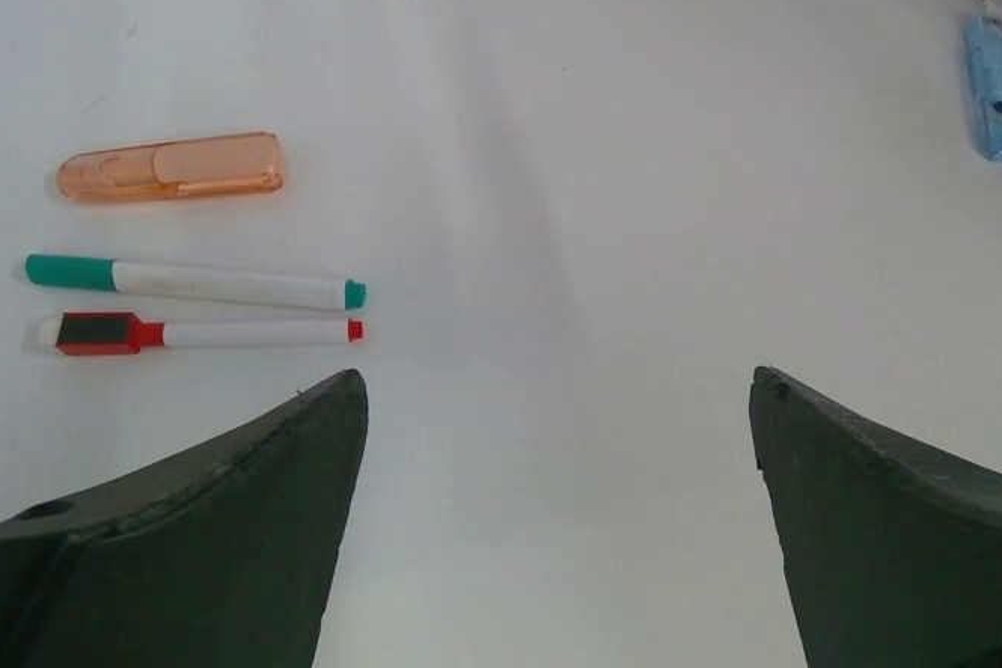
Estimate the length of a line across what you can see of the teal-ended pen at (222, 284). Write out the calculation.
Real span ≈ 12.5 cm
Edge pixels: (25, 268), (364, 297)
Span in pixels = √((364 − 25)² + (297 − 268)²) = 340 px
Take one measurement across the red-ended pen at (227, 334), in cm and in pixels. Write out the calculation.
Real span ≈ 11.6 cm
Edge pixels: (38, 334), (362, 334)
Span in pixels = 362 − 38 = 324 px
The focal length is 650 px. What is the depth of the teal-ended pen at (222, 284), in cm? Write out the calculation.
Depth = focal length × real span ÷ span in pixels = 650 × 12.5 ÷ 340 = 23.9 cm
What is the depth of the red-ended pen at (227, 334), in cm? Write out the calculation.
Depth = focal length × real span ÷ span in pixels = 650 × 11.6 ÷ 324 = 23.3 cm
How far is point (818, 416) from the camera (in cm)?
11.2
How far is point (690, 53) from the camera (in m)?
0.362
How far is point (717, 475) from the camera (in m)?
0.260
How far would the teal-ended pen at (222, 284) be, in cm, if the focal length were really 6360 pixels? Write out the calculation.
Depth = focal length × real span ÷ span in pixels = 6360 × 12.5 ÷ 340 = 233.8 cm
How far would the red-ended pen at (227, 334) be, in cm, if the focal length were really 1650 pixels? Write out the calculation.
Depth = focal length × real span ÷ span in pixels = 1650 × 11.6 ÷ 324 = 59.1 cm
